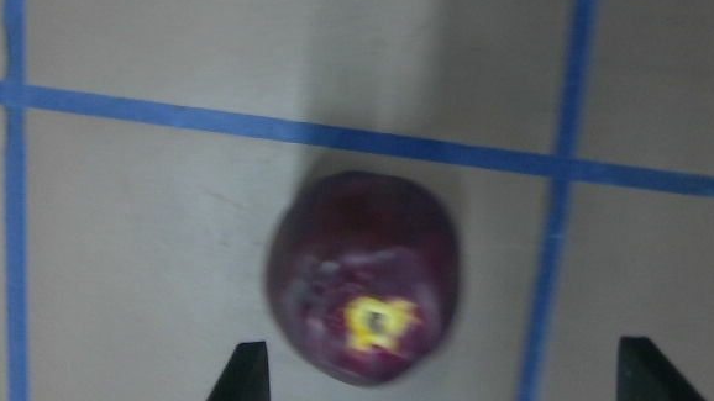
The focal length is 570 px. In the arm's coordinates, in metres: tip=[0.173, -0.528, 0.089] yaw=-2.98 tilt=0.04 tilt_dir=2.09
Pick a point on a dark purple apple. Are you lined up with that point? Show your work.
Dark purple apple: pixel (365, 262)
Spot straight below the gripper: (431, 303)
Error right in the picture ≈ -0.022 m
Error up in the picture ≈ 0.015 m
Picture right, in the arm's axes = (cos(yaw), sin(yaw)) = (cos(-2.98), sin(-2.98)) = (-0.987, -0.161)
Picture up, in the arm's axes = (-sin(yaw), cos(yaw)) = (0.161, -0.987)
Move = error right * picture right + error up * picture up = -0.022 * (-0.987, -0.161) + 0.015 * (0.161, -0.987) = (0.024, -0.011) m
Target = tip + move = (0.173, -0.528) + (0.024, -0.011) = (0.197, -0.539) m
Distance to move = sqrt(0.024^2 + (-0.011)^2) = 0.026 m
Lined up (within 0.02 m)? 0.026 >= 0.02, so no
